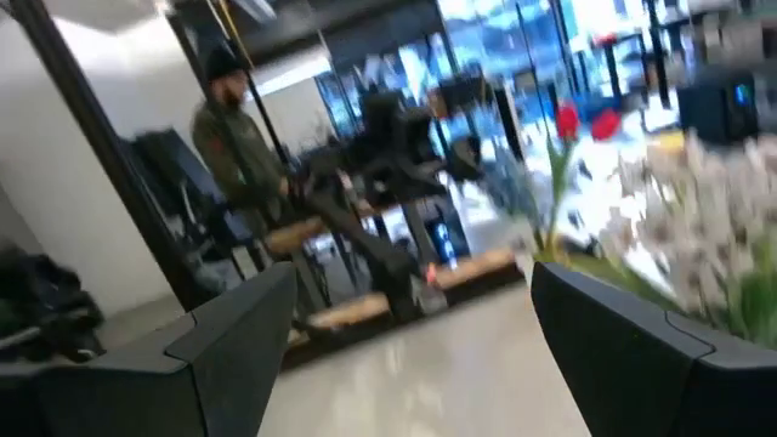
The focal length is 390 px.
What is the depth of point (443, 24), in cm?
472.3
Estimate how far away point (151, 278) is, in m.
4.003
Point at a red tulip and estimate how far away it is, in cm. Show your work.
Position in the image: (605, 126)
Endpoints: (593, 138), (618, 114)
Size in pixels = √((618 − 593)² + (138 − 114)²) = 35 px
Actual size ≈ 5.2 cm
Distance from the camera = focal length × actual size ÷ size in pixels = 390 × 5.2 ÷ 35 = 57.9 cm
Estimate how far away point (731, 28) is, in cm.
310.1
